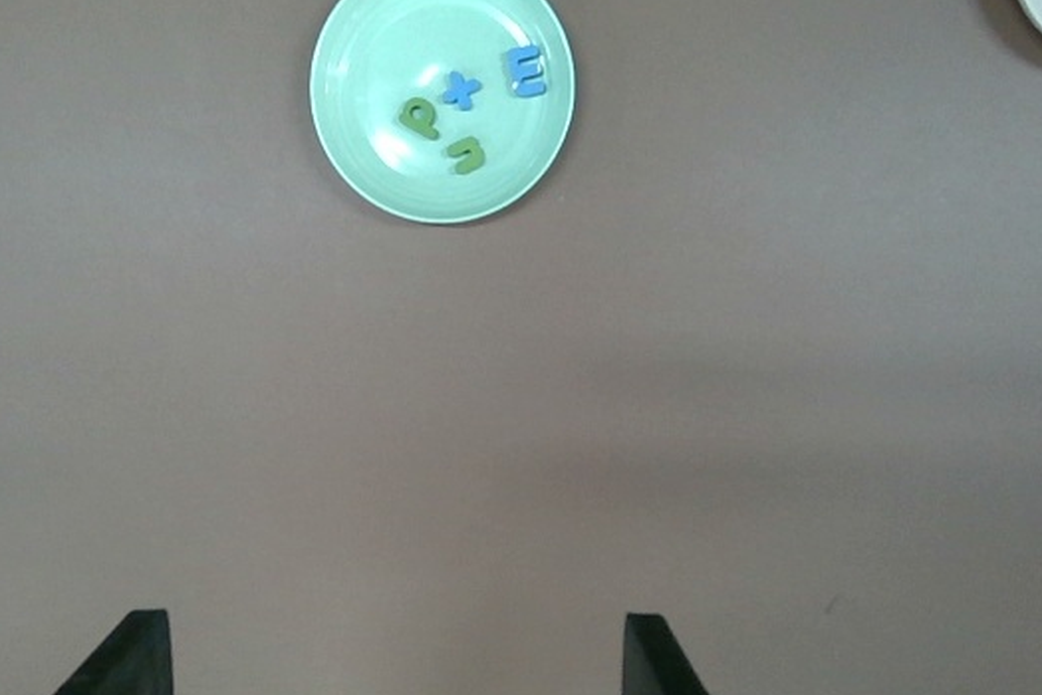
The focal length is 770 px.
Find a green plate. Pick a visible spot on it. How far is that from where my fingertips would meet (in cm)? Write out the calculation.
Where the fingertips would meet: at (396, 657), depth: about 16.4 cm
Green plate: at (441, 68), depth: about 59.5 cm
Ahead = object depth - fingertip depth = 59.5 - 16.4 = 43.1 cm
Right of the fingertips: about 0.8 cm
Down from the fingertips: about -29.3 cm
Distance = sqrt(ahead^2 + right^2 + down^2) = sqrt(43.1^2 + 0.8^2 + (-29.3)^2) = 52.1 cm
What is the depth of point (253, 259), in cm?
62.3
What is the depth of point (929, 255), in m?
0.61
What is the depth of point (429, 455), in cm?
64.3
